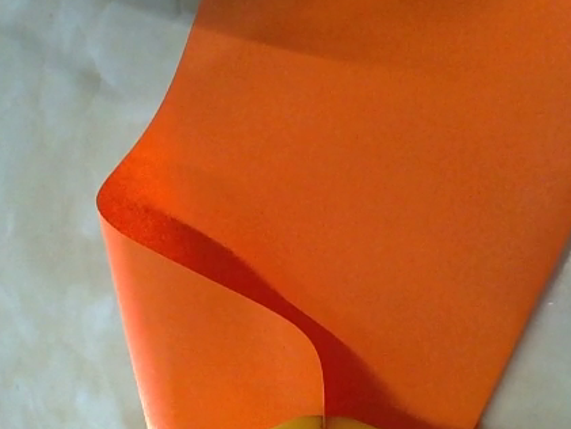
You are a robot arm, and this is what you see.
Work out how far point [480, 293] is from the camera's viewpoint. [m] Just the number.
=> 0.085
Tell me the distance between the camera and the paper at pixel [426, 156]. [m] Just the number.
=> 0.092
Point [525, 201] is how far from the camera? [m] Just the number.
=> 0.082
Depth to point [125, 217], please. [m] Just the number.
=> 0.133
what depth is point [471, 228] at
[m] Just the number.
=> 0.087
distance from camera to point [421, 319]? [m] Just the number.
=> 0.091
